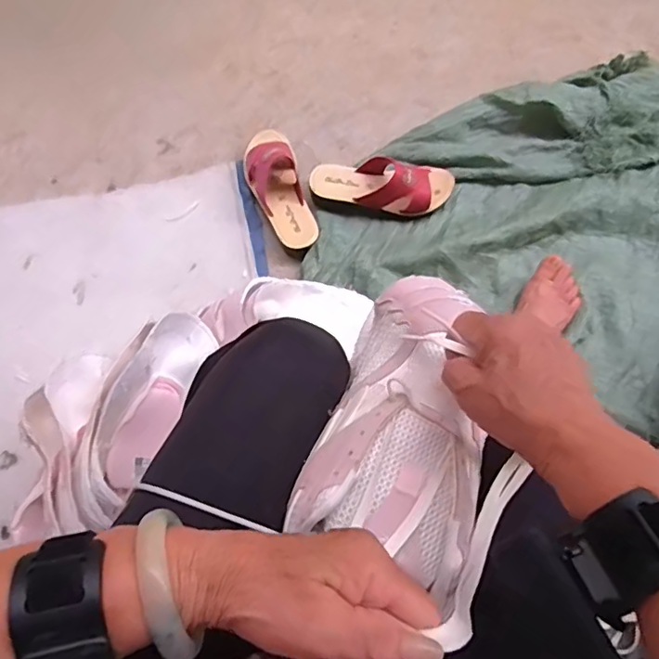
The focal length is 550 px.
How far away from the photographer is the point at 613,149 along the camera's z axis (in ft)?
2.931

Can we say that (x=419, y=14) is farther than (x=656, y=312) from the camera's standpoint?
Yes

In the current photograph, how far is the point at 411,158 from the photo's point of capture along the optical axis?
0.902 metres

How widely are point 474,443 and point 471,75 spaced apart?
32.31 inches

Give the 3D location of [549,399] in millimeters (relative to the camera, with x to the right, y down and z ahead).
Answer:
(110, 35, 274)

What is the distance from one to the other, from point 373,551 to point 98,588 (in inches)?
4.68

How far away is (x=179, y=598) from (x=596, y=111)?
960 millimetres

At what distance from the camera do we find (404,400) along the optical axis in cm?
37.0

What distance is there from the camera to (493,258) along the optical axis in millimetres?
845

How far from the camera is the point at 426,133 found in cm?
90.9

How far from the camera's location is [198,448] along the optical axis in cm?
37.7

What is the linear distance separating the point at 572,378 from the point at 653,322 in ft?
2.178

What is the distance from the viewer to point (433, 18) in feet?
3.347

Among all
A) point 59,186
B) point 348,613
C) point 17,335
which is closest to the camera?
point 348,613

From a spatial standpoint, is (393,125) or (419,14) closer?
(393,125)

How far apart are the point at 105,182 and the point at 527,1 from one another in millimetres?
847

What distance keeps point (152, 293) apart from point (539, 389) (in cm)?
64.5

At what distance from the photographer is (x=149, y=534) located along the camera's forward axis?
0.249 meters

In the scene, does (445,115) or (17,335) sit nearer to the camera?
(17,335)

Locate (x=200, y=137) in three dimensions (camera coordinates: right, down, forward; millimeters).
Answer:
(-219, -326, 931)

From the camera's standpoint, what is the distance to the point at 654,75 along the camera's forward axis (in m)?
0.943

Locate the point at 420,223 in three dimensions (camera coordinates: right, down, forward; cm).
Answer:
(14.7, -17.1, 88.2)

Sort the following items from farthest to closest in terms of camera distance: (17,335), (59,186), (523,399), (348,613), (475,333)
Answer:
(59,186), (17,335), (475,333), (523,399), (348,613)
